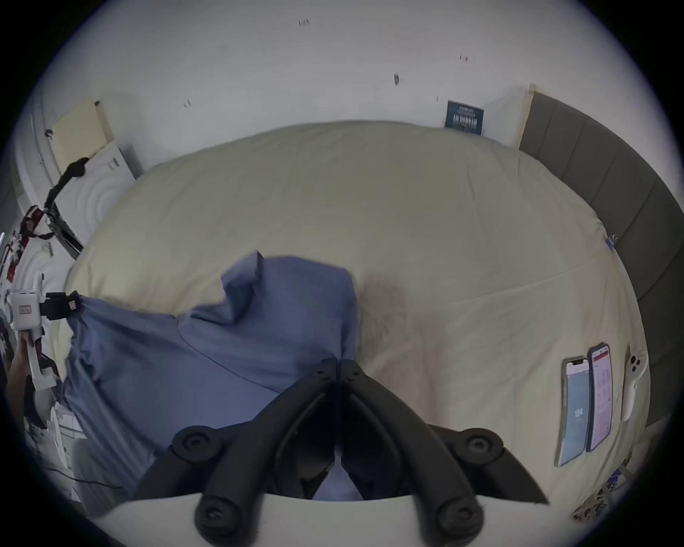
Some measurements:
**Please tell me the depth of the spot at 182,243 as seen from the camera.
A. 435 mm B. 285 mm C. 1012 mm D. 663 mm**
B. 285 mm

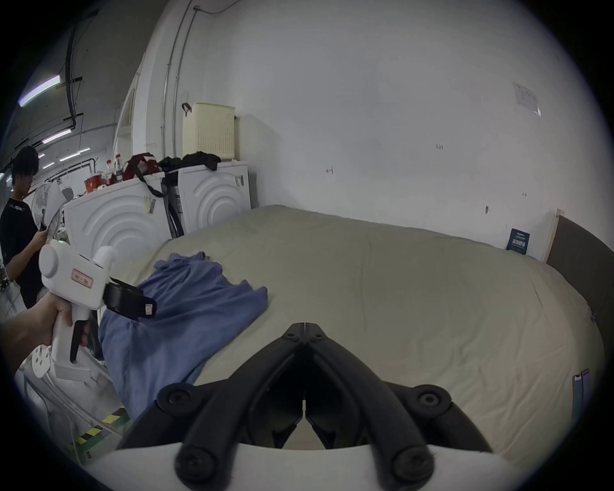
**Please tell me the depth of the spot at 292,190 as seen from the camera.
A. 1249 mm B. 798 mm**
A. 1249 mm

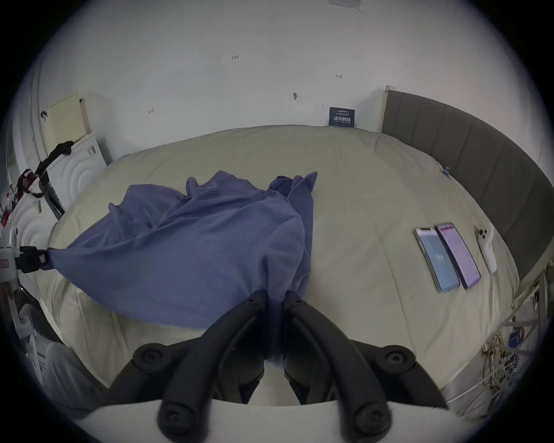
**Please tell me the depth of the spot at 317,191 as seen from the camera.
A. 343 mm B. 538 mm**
A. 343 mm

